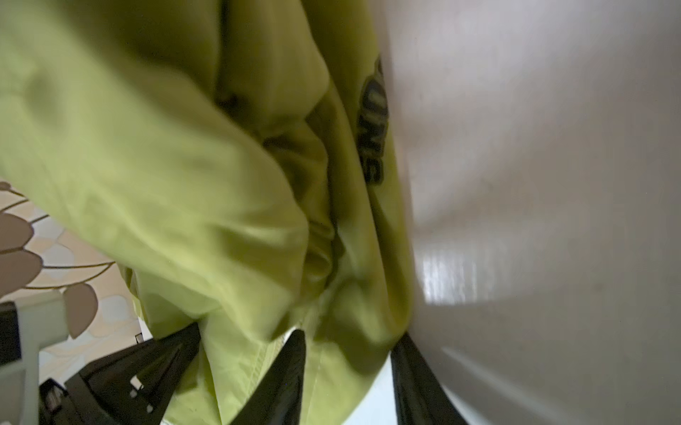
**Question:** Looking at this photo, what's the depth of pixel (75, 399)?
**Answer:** The camera is separated from pixel (75, 399) by 6.9 inches.

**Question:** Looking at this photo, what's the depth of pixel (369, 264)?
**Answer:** The camera is separated from pixel (369, 264) by 3.4 inches.

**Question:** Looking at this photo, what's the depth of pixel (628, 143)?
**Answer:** The camera is separated from pixel (628, 143) by 1.9 inches.

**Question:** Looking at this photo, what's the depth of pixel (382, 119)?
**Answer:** The camera is separated from pixel (382, 119) by 3.2 inches.

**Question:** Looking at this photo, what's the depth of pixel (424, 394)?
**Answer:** The camera is separated from pixel (424, 394) by 2.5 inches.

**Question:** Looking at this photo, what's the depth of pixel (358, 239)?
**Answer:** The camera is separated from pixel (358, 239) by 3.5 inches.

